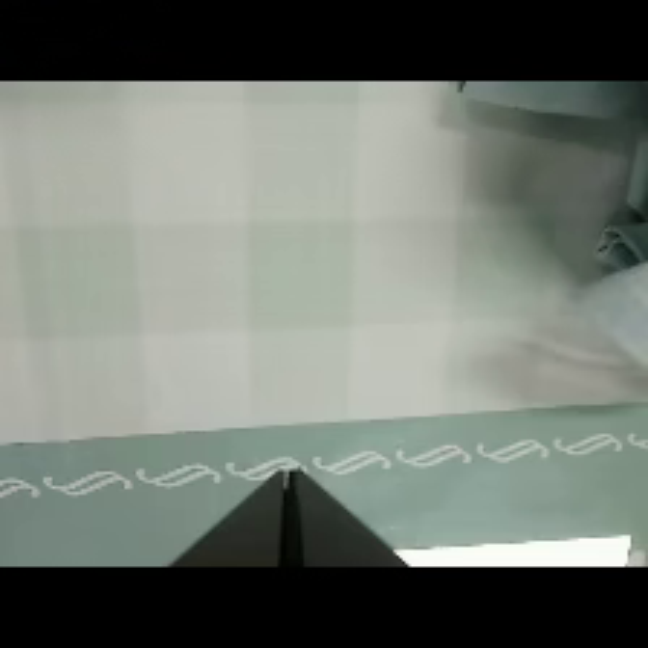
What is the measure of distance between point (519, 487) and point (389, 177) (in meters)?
0.156

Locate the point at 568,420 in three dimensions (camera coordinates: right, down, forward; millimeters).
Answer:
(130, 28, 300)

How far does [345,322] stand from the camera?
0.268 meters

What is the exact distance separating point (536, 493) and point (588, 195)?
0.445 ft

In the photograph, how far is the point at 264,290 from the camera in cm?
25.8

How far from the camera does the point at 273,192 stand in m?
0.246

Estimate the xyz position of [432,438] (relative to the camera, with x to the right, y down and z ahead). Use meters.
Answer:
(0.066, 0.034, 0.292)

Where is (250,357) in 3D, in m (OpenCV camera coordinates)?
(-0.012, -0.001, 0.266)

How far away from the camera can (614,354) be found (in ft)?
0.965

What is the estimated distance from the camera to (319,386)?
0.902 feet

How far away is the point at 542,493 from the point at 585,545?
1.61 inches

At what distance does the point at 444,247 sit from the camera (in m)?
0.264

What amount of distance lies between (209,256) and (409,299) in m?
0.083

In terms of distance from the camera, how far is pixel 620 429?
30.6 cm

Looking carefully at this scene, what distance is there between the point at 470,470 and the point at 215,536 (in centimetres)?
18.5

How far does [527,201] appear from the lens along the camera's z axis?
26.4 centimetres

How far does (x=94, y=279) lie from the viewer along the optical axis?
245 mm

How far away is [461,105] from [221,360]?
5.21 inches
